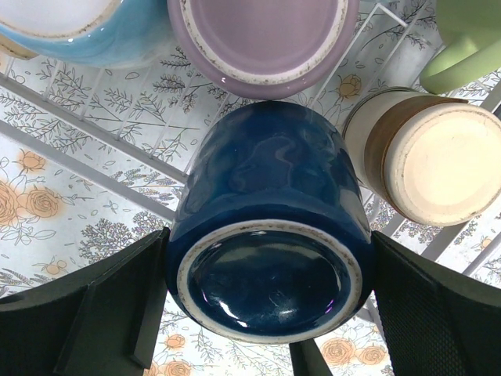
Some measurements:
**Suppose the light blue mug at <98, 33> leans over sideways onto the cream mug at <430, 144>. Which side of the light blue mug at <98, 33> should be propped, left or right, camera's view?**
right

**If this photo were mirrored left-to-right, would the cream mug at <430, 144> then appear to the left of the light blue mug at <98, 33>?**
yes

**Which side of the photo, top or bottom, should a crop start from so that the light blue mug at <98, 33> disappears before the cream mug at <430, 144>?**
top

